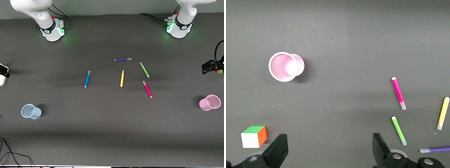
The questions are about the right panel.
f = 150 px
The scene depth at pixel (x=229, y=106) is 575 millimetres.
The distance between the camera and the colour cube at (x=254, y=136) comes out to 532 millimetres.
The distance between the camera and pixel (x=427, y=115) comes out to 563 millimetres.
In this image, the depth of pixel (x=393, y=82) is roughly 539 millimetres.
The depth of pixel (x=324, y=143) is 595 millimetres.
